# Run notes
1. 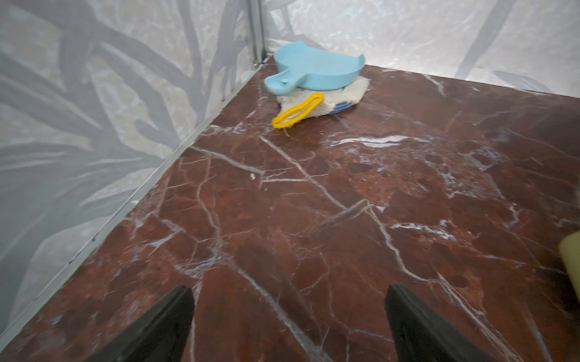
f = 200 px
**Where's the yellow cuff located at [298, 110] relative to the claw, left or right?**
right

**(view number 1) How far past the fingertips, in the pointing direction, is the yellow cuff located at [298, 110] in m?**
0.199

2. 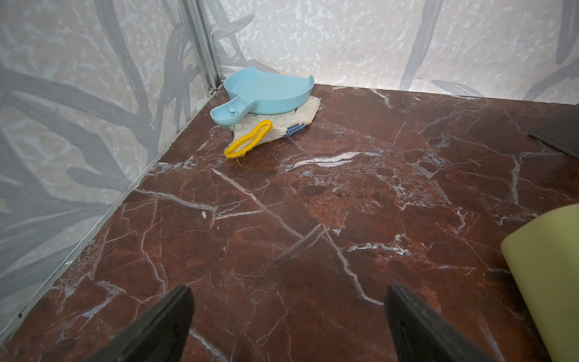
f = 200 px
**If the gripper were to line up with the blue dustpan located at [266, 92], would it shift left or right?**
left

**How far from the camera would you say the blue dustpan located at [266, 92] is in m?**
0.348

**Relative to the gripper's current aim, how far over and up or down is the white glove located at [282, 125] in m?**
left by 0.008, up by 0.021

